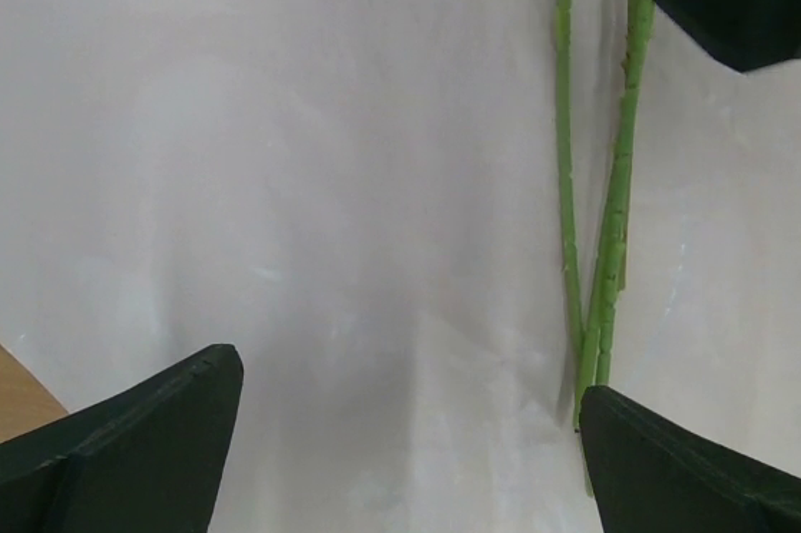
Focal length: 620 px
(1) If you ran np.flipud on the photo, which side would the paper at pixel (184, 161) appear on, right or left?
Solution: left
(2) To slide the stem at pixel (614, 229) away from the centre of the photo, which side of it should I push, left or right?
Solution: left
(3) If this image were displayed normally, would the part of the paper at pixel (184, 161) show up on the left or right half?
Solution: left
